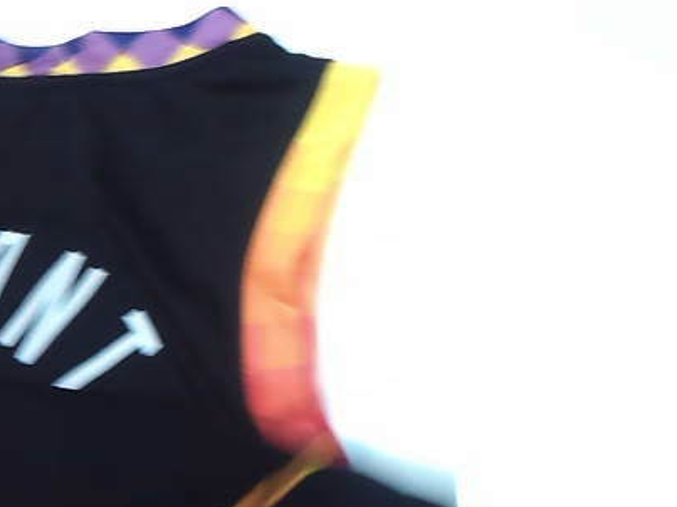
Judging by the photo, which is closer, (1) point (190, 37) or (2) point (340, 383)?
(2) point (340, 383)

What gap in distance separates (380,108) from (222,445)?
0.145 meters

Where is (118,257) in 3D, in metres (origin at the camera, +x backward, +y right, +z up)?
(-0.286, -0.082, -0.002)

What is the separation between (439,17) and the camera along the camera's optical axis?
12.60 inches

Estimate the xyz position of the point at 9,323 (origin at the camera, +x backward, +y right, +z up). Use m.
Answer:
(-0.289, -0.123, -0.026)

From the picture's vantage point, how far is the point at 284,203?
0.289 meters

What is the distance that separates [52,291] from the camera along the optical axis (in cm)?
28.9

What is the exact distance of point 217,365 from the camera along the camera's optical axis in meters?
0.258

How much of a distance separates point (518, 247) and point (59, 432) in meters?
0.171

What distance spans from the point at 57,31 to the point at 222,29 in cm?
8.8

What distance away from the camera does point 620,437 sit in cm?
22.7

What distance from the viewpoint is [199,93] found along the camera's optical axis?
12.96 inches

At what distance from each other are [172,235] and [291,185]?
0.049 m

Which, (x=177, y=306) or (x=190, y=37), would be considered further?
(x=190, y=37)

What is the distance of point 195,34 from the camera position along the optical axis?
0.348 meters

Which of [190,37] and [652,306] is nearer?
[652,306]

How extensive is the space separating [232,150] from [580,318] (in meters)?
0.149

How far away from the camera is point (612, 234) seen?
0.257 metres

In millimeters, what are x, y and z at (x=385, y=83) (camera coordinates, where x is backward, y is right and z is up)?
(-311, 19, 69)

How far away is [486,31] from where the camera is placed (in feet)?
1.019

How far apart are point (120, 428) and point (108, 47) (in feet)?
0.608
